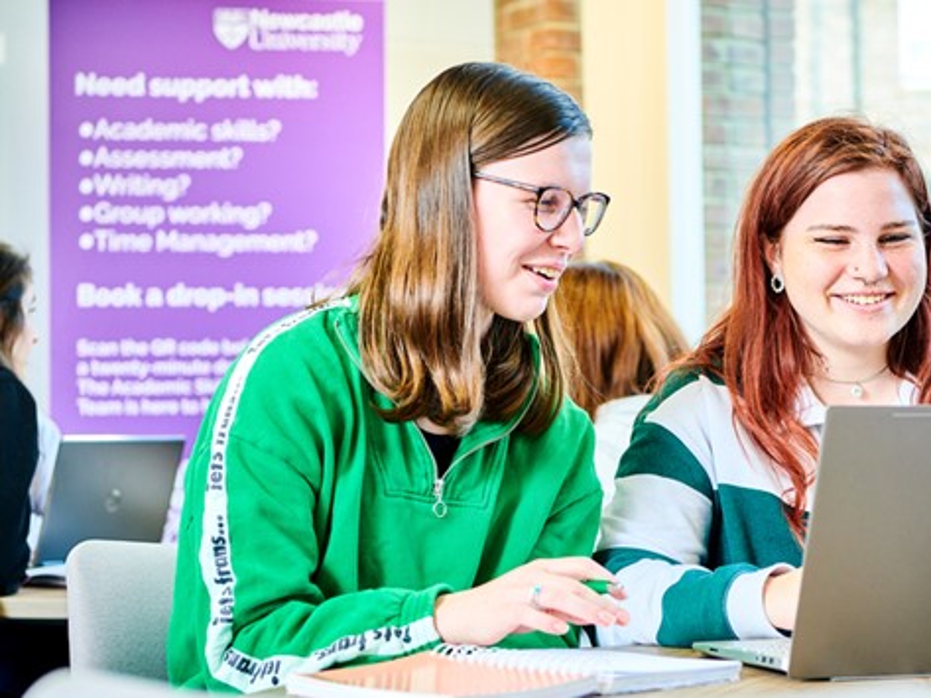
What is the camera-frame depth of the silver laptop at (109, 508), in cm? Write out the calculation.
Edges: (32, 565), (184, 440)
Actual span across the view ≈ 27.3 cm
Span in the image = √((184 − 32)² + (565 − 440)²) = 197 px
Focal length ≈ 2470 px
Depth = focal length × actual span ÷ span in the image = 2470 × 27.3 ÷ 197 = 342.3 cm
